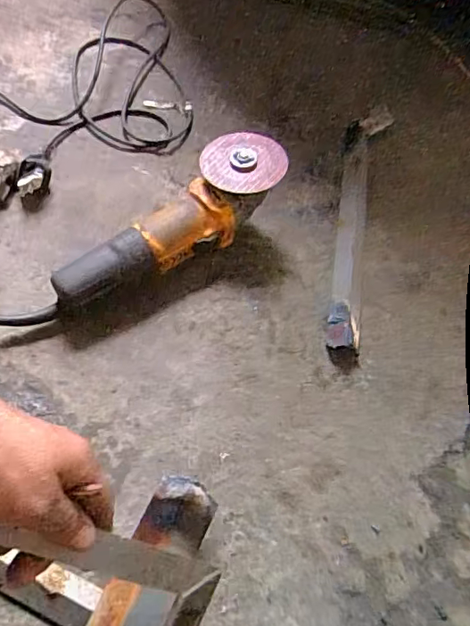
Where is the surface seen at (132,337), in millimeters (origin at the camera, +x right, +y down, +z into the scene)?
(-110, 26, 566)

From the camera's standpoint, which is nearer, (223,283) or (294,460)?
(294,460)

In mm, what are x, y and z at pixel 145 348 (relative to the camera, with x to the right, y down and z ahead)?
(-95, 37, 561)

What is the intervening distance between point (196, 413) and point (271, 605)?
18.2 centimetres

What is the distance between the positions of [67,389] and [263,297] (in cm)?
23.2

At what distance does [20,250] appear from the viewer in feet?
2.006

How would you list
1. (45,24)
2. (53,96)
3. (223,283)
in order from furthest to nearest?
(45,24) > (53,96) > (223,283)

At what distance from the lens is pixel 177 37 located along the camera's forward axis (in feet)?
2.856

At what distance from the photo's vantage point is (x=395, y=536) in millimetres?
483

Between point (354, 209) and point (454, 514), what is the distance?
38.1cm

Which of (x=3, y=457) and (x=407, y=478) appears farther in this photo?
(x=407, y=478)

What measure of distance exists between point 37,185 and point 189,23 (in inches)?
17.48

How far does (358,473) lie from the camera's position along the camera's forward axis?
1.673 ft

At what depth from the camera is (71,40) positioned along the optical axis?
868mm

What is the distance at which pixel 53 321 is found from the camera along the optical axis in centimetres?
55.0

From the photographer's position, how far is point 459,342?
60.9cm

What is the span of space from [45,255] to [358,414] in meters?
0.391

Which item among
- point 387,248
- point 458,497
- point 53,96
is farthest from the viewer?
point 53,96

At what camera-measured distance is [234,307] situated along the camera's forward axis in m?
0.590

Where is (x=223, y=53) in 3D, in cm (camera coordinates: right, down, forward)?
(-1.9, -41.7, 86.5)

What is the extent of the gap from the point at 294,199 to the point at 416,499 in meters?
0.395

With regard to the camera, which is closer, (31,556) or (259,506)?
(31,556)

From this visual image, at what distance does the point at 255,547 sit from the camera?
18.21 inches
